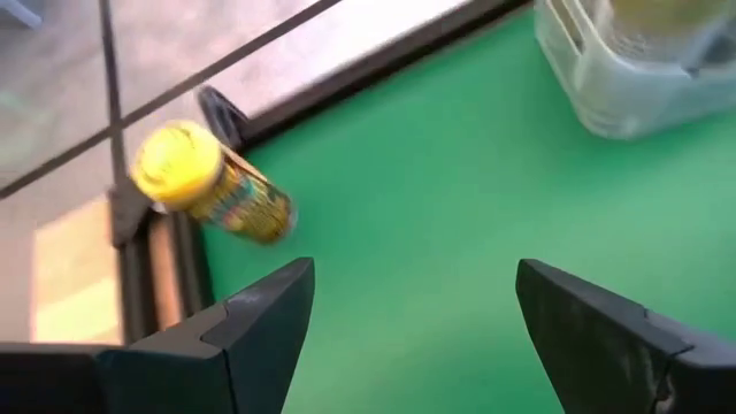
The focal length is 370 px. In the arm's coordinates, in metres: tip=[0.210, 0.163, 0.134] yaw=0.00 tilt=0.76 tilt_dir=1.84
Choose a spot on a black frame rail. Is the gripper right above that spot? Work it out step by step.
Black frame rail: pixel (344, 79)
Where the gripper would land: (445, 321)
Gap right in the image ≈ -0.067 m
Gap up in the image ≈ 0.195 m
Image right, in the arm's axes = (cos(yaw), sin(yaw)) = (cos(0.00), sin(0.00)) = (1.000, 0.000)
Image up, in the arm's axes = (-sin(yaw), cos(yaw)) = (0.000, 1.000)
Move = gap right × image right + gap up × image up = -0.067 × (1.000, 0.000) + 0.195 × (0.000, 1.000) = (-0.067, 0.195) m
Goal = tip + move = (0.210, 0.163) + (-0.067, 0.195) = (0.143, 0.358) m
Distance to move = √((-0.067)² + 0.195²) = 0.206 m
Lined up (within 0.02 m)? 0.206 ≥ 0.02, so no
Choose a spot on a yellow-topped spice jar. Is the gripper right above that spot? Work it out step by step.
Yellow-topped spice jar: pixel (213, 183)
Where the gripper would land: (445, 321)
Gap right in the image ≈ -0.119 m
Gap up in the image ≈ 0.072 m
Image right, in the arm's axes = (cos(yaw), sin(yaw)) = (cos(0.00), sin(0.00)) = (1.000, 0.000)
Image up, in the arm's axes = (-sin(yaw), cos(yaw)) = (0.000, 1.000)
Move = gap right × image right + gap up × image up = -0.119 × (1.000, 0.000) + 0.072 × (0.000, 1.000) = (-0.119, 0.072) m
Goal = tip + move = (0.210, 0.163) + (-0.119, 0.072) = (0.091, 0.235) m
Distance to move = √((-0.119)² + 0.072²) = 0.139 m
Lined up (within 0.02 m)? 0.139 ≥ 0.02, so no
